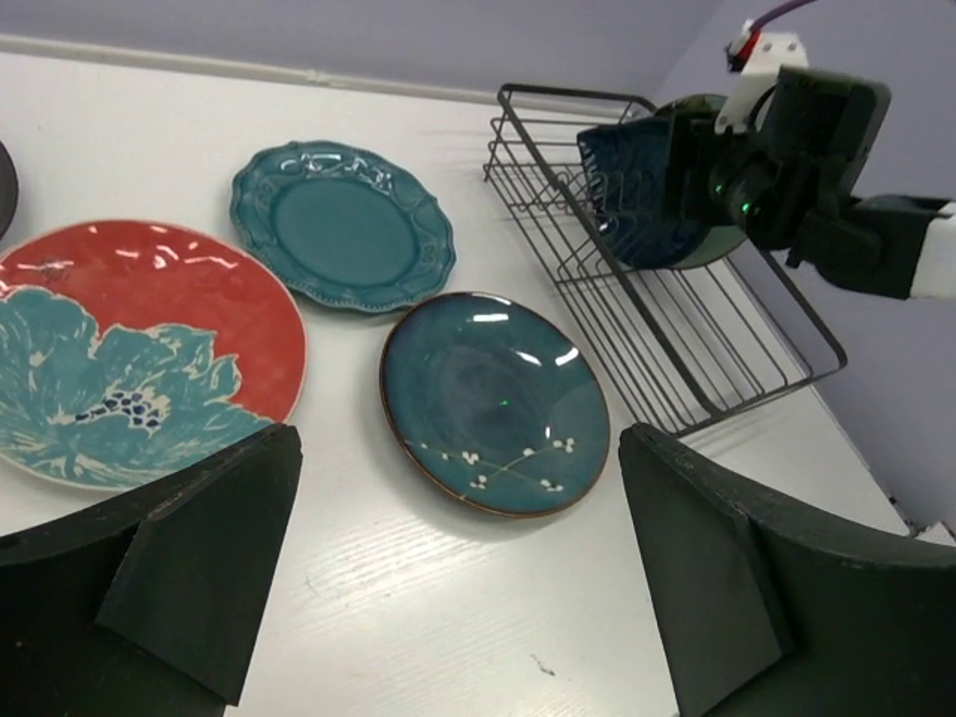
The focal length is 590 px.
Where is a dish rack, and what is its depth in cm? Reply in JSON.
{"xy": [702, 344], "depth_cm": 69.2}
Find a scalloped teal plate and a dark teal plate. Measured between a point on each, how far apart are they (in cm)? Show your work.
Scalloped teal plate: at (344, 224), depth ≈ 54.4 cm
Dark teal plate: at (493, 399), depth ≈ 51.0 cm
Gap across the image ≈ 21.2 cm
Depth gap = 54.4 − 51.0 = 3.4 cm
Straight-line distance = √(gap across the image² + depth gap²) = √(21.2² + 3.4²) = 21.5 cm
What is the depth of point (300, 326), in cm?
44.5
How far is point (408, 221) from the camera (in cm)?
57.8
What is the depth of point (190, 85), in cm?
56.2
